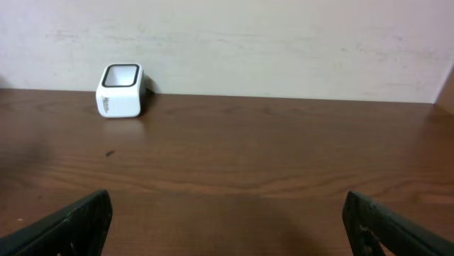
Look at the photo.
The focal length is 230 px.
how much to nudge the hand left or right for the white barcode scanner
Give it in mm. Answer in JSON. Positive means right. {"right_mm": -214}
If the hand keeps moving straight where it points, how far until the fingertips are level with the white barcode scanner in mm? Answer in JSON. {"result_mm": 389}
